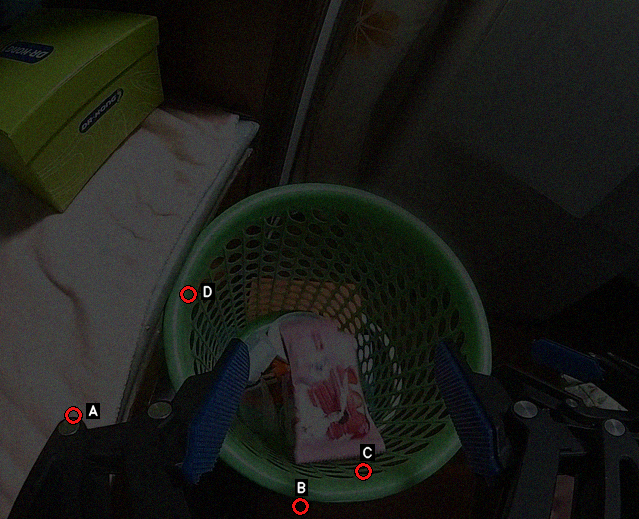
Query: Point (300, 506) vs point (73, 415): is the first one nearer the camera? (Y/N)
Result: N
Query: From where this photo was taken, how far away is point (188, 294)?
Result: about 23.0 centimetres
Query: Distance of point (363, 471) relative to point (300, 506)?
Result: about 52.8 centimetres
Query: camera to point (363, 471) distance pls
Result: about 22.2 centimetres
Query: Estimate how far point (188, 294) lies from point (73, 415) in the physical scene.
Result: about 12.1 centimetres
